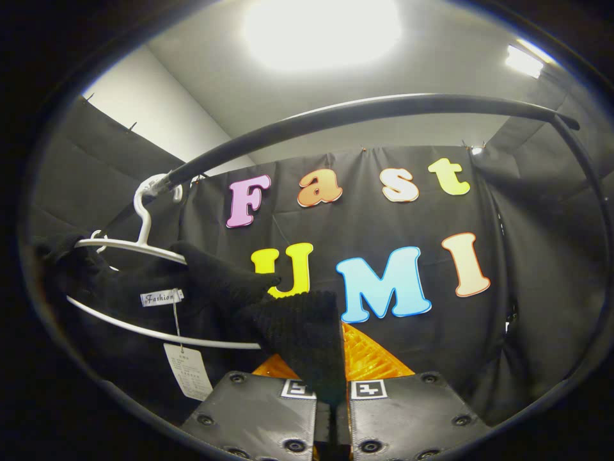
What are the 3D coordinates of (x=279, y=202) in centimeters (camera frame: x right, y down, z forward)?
(-14.4, -16.9, 106.3)

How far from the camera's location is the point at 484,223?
0.689 m

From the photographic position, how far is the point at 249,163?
2583 mm

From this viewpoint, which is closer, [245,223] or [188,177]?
[188,177]

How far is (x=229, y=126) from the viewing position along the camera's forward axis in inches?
82.82

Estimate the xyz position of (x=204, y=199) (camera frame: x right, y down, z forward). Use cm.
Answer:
(-66.0, -22.3, 118.4)

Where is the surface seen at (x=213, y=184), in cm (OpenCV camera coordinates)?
(-62.9, -34.1, 123.7)

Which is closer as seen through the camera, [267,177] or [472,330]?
[472,330]

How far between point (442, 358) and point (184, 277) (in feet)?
2.892

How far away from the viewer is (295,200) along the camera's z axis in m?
1.043

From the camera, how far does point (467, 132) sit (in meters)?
1.801

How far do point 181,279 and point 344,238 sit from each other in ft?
2.482

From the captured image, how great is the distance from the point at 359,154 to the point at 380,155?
0.127 m

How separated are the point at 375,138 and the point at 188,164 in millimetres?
2621

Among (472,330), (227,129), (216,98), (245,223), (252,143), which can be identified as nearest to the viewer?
(252,143)

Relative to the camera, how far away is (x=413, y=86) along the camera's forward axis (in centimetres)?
138.5

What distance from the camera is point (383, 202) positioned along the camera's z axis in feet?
2.942

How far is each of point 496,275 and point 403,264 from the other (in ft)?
1.470

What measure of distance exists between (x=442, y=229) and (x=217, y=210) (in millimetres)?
1190

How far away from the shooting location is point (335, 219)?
929 mm

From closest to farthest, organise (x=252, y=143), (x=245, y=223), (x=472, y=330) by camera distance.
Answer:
1. (x=252, y=143)
2. (x=472, y=330)
3. (x=245, y=223)

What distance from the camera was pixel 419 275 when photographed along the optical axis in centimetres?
70.3
